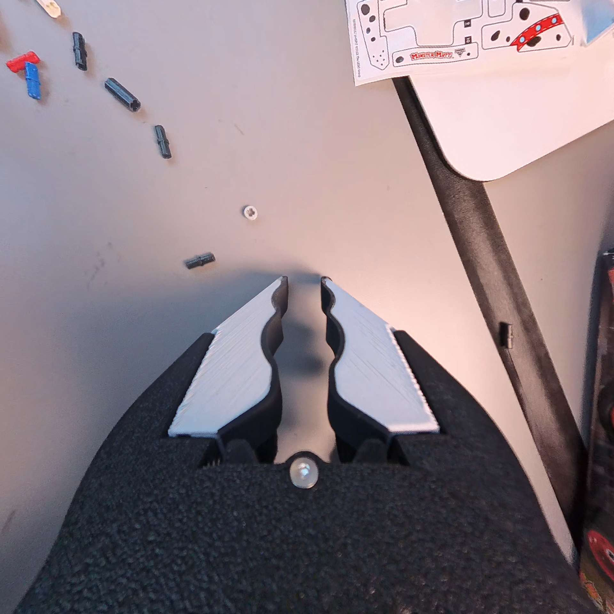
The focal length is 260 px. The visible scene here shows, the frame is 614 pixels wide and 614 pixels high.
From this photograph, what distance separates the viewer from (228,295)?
15.5cm

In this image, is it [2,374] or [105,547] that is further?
[2,374]

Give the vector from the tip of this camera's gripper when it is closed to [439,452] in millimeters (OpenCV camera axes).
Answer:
(30, 48, -94)

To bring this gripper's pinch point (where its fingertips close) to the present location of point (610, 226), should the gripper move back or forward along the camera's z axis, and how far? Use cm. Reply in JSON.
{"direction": "forward", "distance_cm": 1.9}

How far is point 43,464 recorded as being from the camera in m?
0.151

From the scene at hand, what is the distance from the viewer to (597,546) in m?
0.166

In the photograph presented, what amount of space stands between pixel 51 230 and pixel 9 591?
0.704 ft

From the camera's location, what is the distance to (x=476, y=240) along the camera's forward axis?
16.5 centimetres

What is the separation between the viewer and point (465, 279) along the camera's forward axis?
0.166 metres

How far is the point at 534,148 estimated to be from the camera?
6.34 inches

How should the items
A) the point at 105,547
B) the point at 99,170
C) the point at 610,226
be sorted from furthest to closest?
the point at 610,226 > the point at 99,170 > the point at 105,547

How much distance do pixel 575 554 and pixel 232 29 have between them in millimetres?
406

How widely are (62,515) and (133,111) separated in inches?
9.41

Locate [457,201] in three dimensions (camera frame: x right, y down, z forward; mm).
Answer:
(95, -67, 163)

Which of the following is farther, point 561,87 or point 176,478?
point 561,87

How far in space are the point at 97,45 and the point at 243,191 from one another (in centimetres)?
11.0

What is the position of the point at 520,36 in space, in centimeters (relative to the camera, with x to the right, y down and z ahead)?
(12.4, -15.6, 14.9)

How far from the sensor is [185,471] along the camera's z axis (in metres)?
0.055

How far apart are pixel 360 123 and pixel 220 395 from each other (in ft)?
0.555

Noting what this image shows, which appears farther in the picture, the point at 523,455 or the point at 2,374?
the point at 523,455

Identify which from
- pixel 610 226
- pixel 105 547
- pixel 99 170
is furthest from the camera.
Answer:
pixel 610 226

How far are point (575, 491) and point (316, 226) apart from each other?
0.254m

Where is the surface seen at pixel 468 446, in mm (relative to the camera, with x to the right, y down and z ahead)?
(38, 33, 60)

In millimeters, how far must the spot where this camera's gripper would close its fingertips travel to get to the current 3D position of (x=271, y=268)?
24

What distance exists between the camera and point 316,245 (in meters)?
0.158

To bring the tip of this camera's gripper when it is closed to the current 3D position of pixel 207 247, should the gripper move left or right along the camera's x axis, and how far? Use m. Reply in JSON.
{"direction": "left", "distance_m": 0.059}

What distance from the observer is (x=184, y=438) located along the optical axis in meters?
0.062
